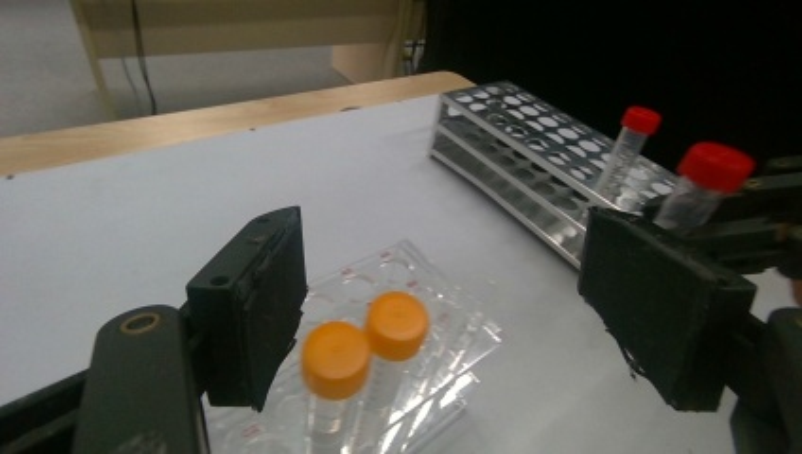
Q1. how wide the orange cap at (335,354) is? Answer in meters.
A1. 0.019 m.

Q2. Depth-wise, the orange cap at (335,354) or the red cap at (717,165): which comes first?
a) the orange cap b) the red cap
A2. a)

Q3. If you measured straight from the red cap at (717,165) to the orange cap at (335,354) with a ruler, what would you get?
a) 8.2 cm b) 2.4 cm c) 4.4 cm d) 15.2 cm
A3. d)

